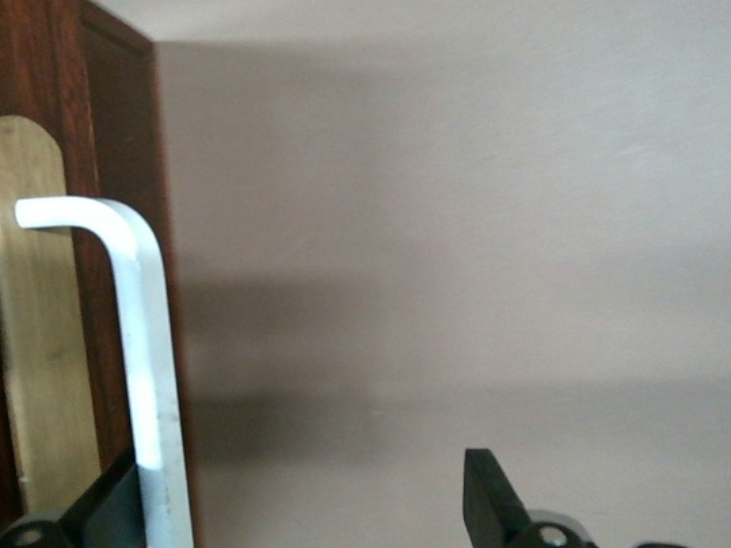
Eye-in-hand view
What distance separates the spot at pixel x=552, y=384 from the spot at pixel x=205, y=437? (Unit: cm) Roughly is fine.
Answer:
Approximately 19 cm
please estimate depth for the pale brass-coloured plate seen at x=33, y=343
(Unit: cm) Roughly is fine.
Answer:
Approximately 13 cm
Looking at this photo, what's the depth of the spot at pixel x=425, y=31? (Unit: cm) Roughly is fine.
Answer:
Approximately 26 cm
What's the distance to the spot at pixel x=597, y=251 from the camera position? (Unit: cm) Roughly is fine.
Answer:
Approximately 26 cm
I'm wondering how far the pale brass-coloured plate seen at x=33, y=343 is from the spot at pixel x=179, y=148. (Unit: cm) Roughly is fine.
Answer:
Approximately 17 cm
